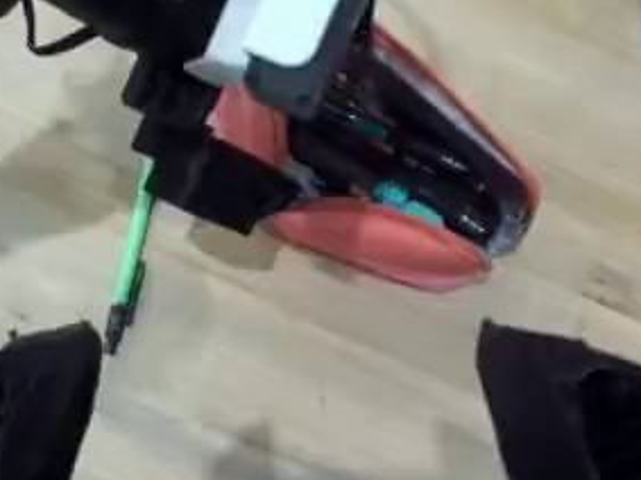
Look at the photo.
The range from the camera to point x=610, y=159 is fifty-nine centimetres.
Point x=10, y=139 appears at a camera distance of fifty-six centimetres.
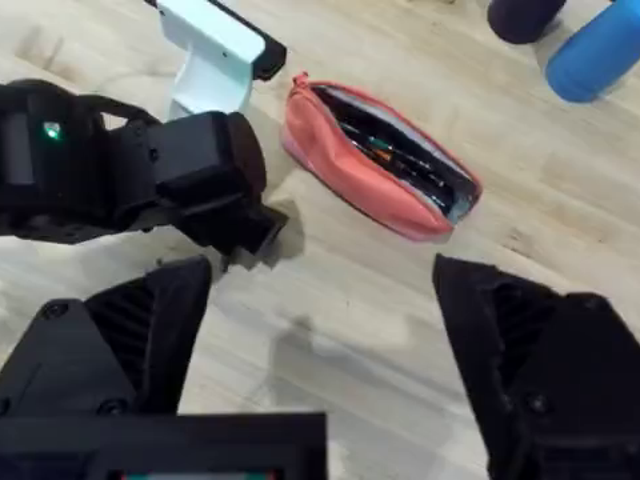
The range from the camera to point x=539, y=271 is fifty-six centimetres.
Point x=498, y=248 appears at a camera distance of fifty-six centimetres.
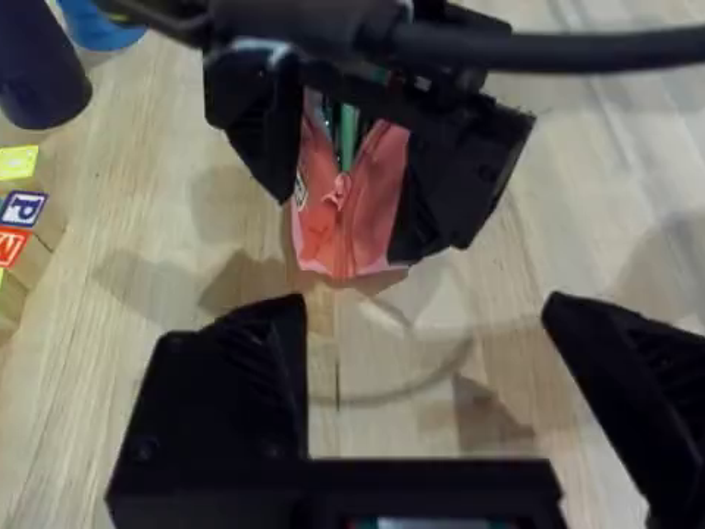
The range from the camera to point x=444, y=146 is twenty-one centimetres.
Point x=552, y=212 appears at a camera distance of forty centimetres.
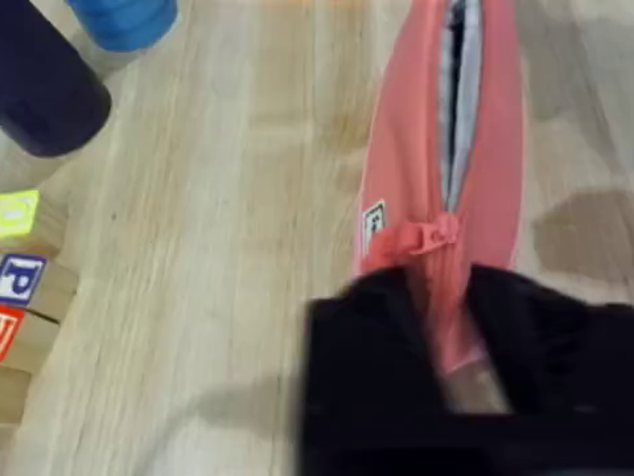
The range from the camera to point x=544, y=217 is twenty-seven centimetres.
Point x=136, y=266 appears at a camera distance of thirty centimetres.
